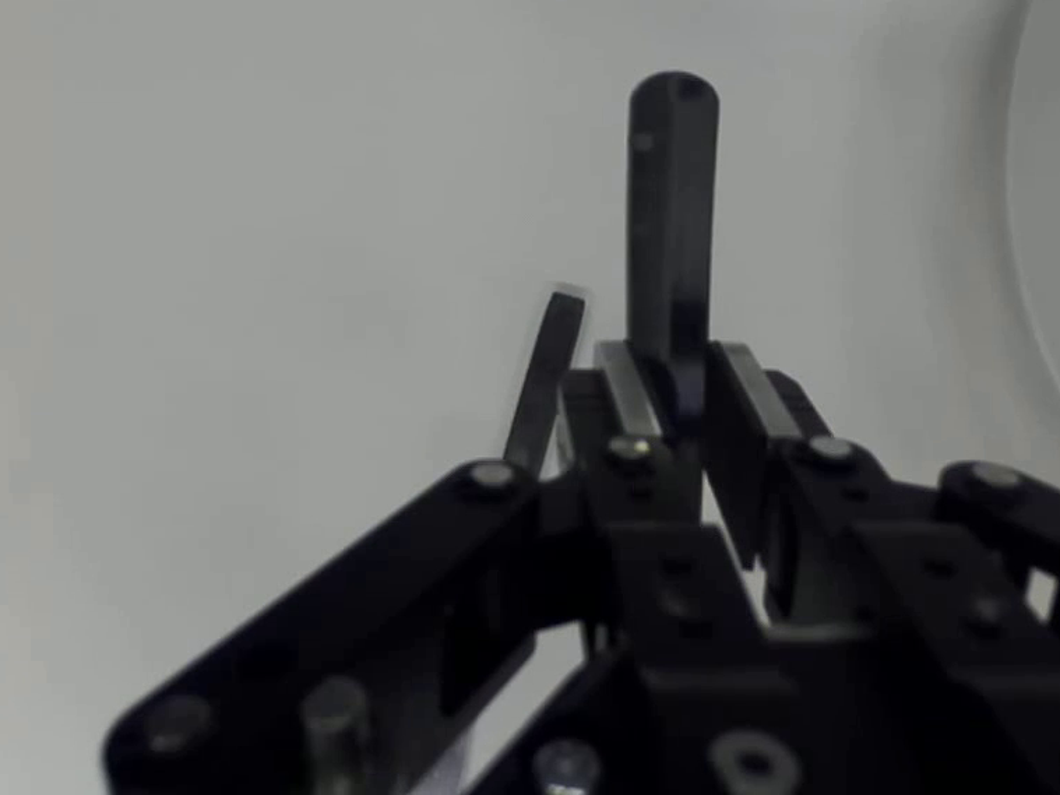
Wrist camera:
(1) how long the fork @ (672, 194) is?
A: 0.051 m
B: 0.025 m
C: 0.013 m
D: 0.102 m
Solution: A
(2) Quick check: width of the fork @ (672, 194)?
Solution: 0.015 m
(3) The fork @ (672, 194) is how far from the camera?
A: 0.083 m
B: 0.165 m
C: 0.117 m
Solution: B
